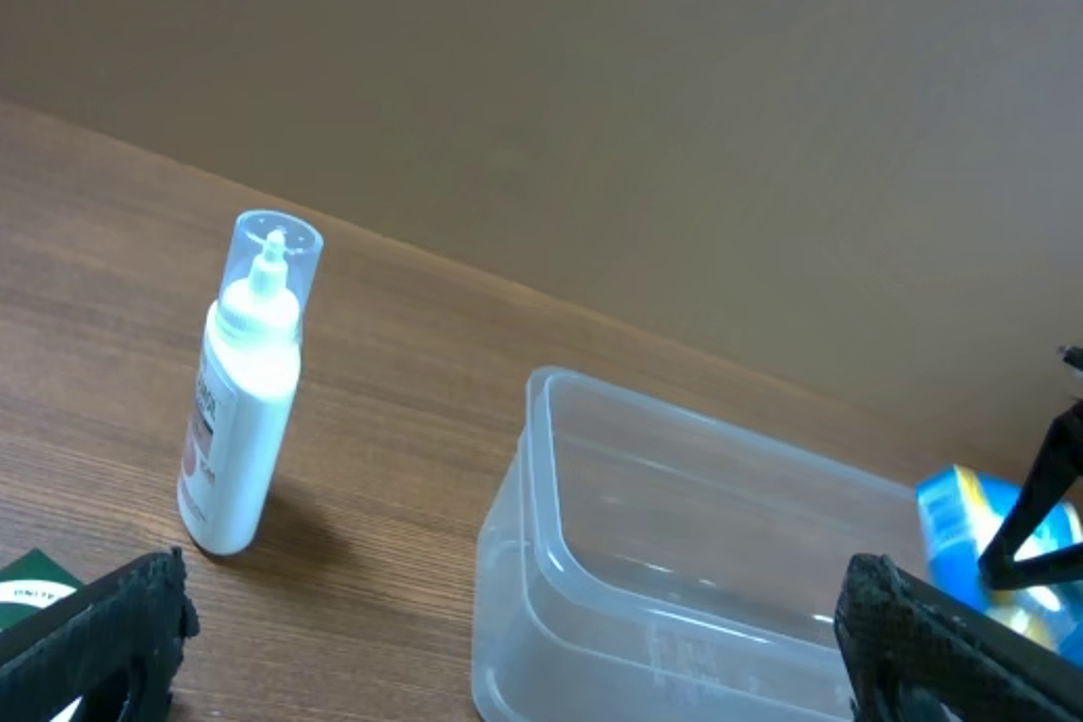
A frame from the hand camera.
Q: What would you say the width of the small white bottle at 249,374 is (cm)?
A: 3.4
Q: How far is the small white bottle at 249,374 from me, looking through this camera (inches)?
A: 9.3
